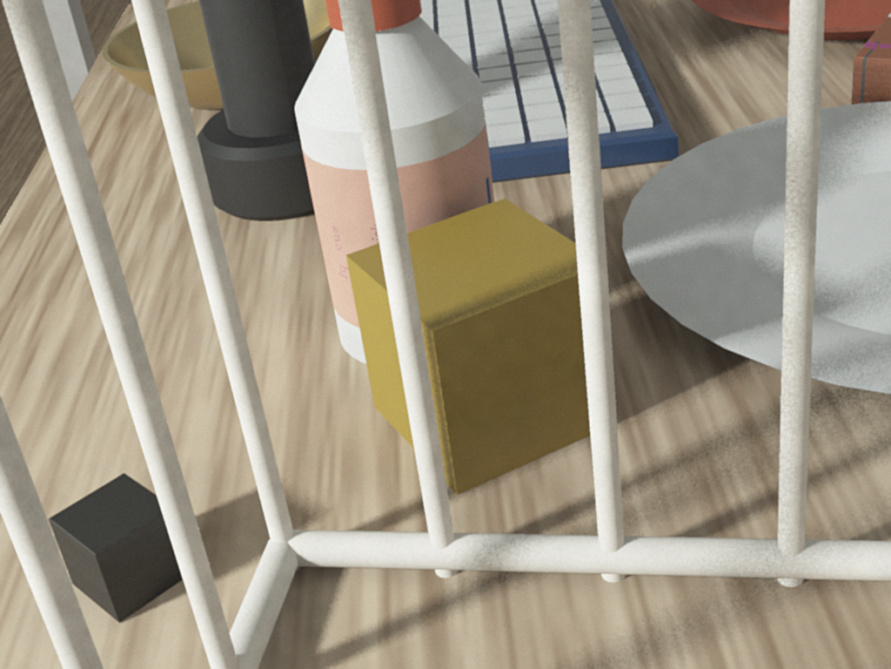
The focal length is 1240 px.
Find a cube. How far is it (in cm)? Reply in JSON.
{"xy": [117, 546], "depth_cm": 33.4}
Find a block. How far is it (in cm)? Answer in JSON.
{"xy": [484, 340], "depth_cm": 35.2}
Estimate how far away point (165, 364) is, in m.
0.457
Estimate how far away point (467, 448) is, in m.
0.366
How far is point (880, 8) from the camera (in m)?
0.673
